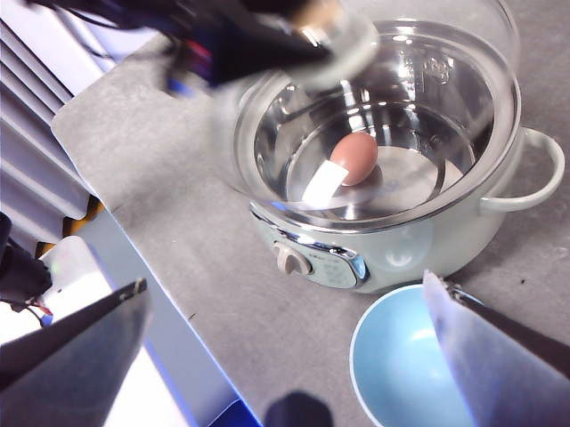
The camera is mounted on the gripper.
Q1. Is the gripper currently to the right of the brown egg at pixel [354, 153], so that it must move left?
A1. No.

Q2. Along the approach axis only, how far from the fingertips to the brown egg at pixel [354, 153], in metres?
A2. About 0.260 metres.

